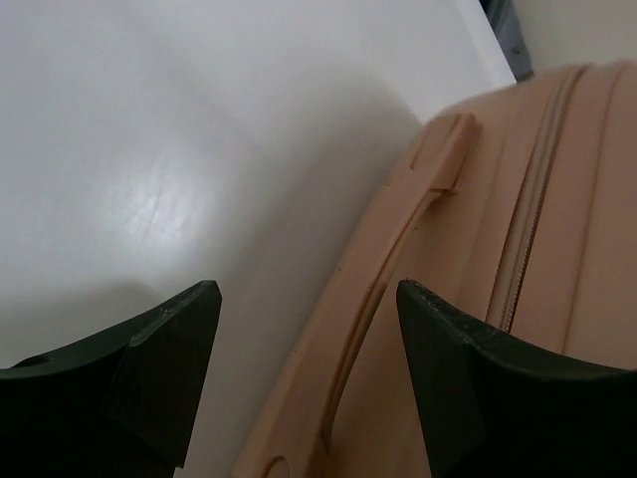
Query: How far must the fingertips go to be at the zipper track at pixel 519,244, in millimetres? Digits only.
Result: 86
